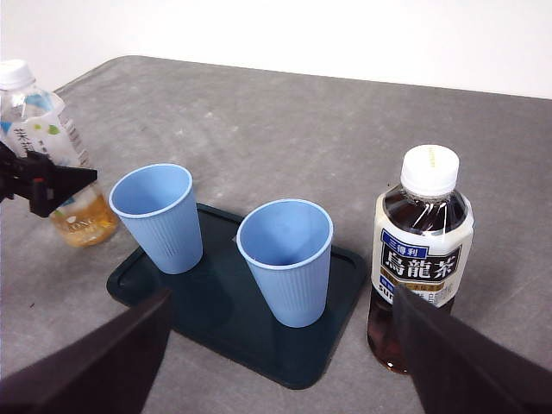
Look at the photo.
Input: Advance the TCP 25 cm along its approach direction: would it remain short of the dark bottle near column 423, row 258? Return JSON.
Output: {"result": false}
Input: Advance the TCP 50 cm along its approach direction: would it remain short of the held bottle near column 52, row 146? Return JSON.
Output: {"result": false}
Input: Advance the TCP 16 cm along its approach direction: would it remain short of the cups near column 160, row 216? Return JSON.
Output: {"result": true}
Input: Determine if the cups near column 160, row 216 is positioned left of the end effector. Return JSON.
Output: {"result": true}
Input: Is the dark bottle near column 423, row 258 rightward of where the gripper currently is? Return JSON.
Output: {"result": true}
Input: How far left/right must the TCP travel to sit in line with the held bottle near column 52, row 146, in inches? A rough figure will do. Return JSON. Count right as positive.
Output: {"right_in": -9}
